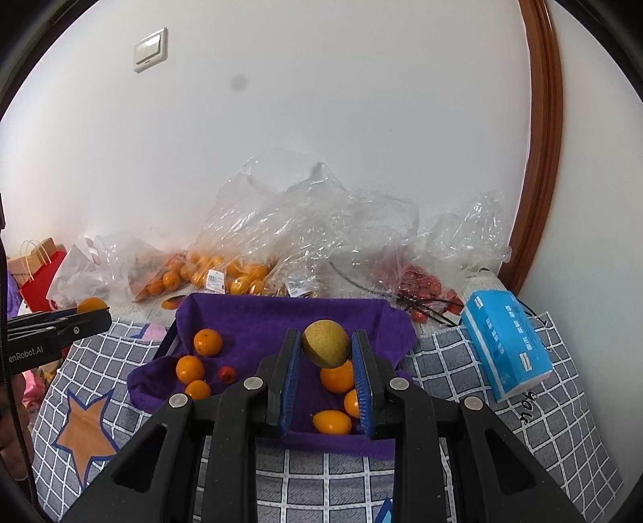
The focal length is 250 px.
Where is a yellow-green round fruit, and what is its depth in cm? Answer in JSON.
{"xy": [324, 340], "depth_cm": 11.4}
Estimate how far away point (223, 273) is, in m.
0.42
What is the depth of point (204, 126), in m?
0.36
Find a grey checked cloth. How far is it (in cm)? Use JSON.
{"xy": [322, 485], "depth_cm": 18.4}
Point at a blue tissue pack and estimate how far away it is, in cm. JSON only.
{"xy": [514, 358], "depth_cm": 22.2}
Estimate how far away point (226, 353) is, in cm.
32.3
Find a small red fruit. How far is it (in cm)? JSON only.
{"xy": [226, 375], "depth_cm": 27.6}
